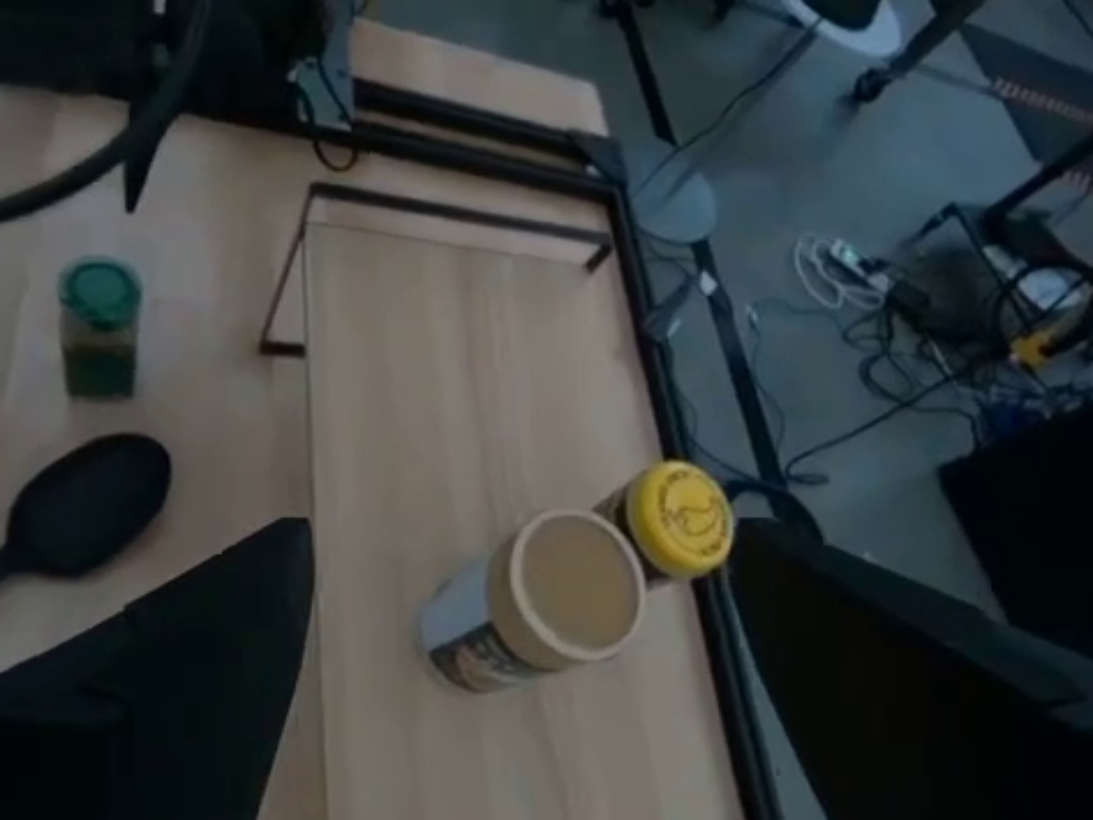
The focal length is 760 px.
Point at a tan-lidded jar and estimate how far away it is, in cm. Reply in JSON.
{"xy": [532, 613], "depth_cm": 27.5}
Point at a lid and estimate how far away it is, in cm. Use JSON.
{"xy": [678, 509], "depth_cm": 32.3}
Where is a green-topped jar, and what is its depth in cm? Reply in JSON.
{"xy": [98, 280], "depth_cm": 42.8}
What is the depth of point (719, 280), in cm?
203.4
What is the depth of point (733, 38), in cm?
264.9
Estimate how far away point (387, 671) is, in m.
0.357
